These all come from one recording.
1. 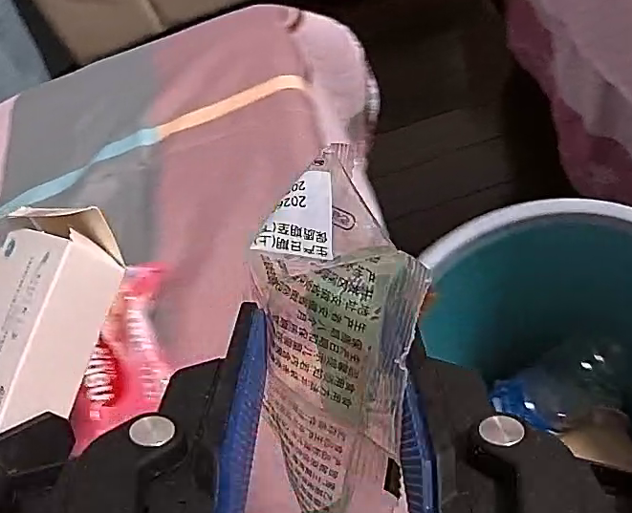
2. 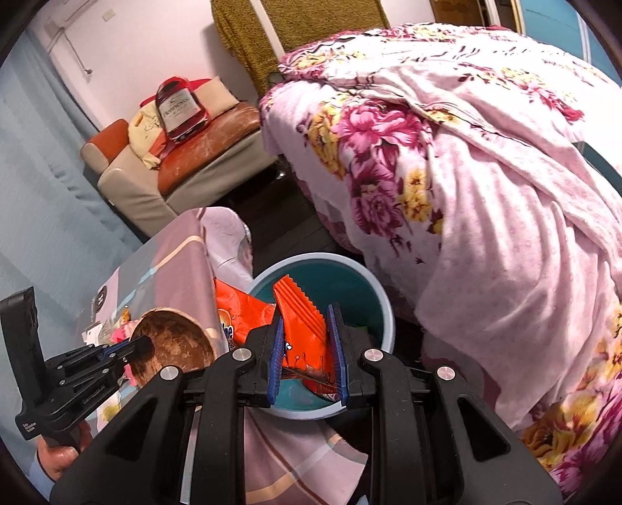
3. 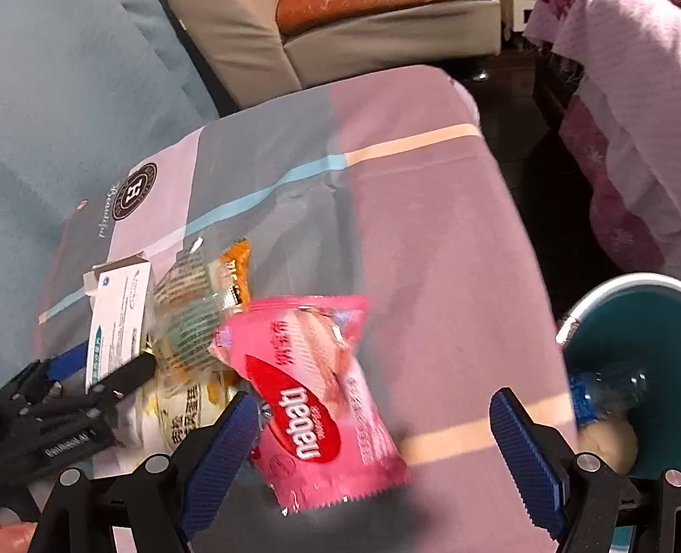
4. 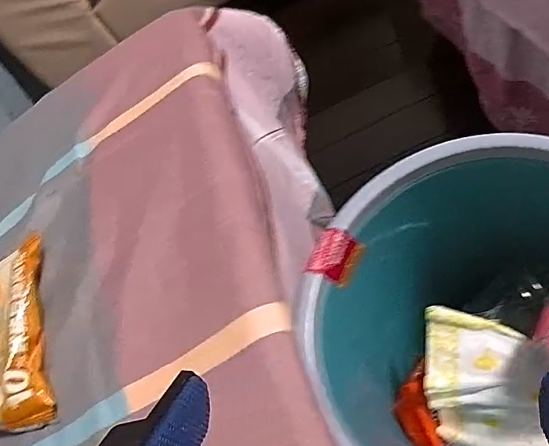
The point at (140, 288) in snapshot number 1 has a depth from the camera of 30.9 cm.
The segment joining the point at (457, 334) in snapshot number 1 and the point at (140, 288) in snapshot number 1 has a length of 22.8 cm.
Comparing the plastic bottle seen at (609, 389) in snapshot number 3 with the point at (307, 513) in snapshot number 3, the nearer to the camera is the point at (307, 513) in snapshot number 3.
